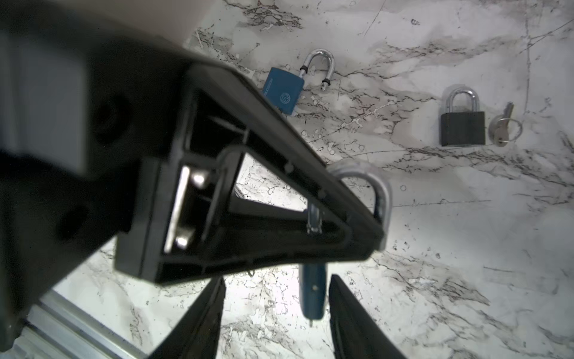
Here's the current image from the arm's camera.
how far away is the blue padlock located at [311, 296] from the camera in this shot
1: 8.7 centimeters
2: 36.6 centimeters
3: 17.8 centimeters
4: 75.0 centimeters
Answer: 1
What's the spatial distance between the point at [242, 11] and the blue padlock located at [311, 296]?
1: 55.0 centimeters
2: 26.7 centimeters
3: 38.3 centimeters
Answer: 2
Tell me the distance between the point at [416, 279] and the point at [257, 24].
1: 67.1 centimeters
2: 29.5 centimeters
3: 44.5 centimeters
4: 19.6 centimeters
Answer: 2
The point at [386, 150] — depth?
1: 39.1 centimeters
2: 19.8 centimeters
Answer: 2
How far is the point at [416, 279] from where the picture was taken?
1: 12.8 centimeters
2: 18.9 centimeters
Answer: 2
what's the gap in depth from the point at [355, 205] to the point at [257, 24]
1: 6.6 centimeters
2: 15.4 centimeters
3: 10.1 centimeters
Answer: 2
